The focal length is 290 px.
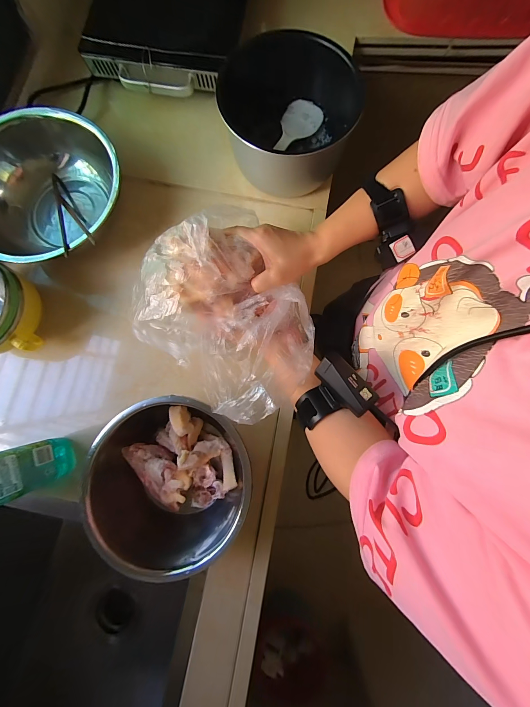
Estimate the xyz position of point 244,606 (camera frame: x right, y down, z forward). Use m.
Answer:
(-0.027, 0.368, 0.480)

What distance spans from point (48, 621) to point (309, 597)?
83.1 cm

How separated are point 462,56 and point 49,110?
2.699 ft

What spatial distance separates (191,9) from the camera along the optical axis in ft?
1.708

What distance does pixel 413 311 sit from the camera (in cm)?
28.6

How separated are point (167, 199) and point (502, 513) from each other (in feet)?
1.996

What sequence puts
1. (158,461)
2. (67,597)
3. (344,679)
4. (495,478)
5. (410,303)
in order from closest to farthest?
(495,478)
(410,303)
(158,461)
(67,597)
(344,679)

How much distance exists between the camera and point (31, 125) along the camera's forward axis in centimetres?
44.4

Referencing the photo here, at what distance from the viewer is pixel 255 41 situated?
39.0 centimetres

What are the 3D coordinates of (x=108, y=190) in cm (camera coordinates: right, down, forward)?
(-28.7, -30.6, 51.6)

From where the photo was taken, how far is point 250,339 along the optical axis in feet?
1.172

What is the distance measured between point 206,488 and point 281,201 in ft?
1.606

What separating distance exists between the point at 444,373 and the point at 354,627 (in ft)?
4.269

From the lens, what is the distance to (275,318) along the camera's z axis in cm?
35.6

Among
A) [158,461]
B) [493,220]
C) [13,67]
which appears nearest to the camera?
[493,220]

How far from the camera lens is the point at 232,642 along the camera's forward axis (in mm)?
480

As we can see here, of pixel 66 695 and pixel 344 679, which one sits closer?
pixel 66 695

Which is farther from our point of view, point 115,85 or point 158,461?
point 115,85

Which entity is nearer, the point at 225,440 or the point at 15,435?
the point at 225,440

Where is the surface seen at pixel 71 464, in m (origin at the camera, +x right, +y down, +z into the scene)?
(-0.295, 0.162, 0.482)

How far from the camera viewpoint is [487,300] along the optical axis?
214mm

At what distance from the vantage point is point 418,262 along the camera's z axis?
29.0 centimetres

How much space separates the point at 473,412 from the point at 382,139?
0.736m
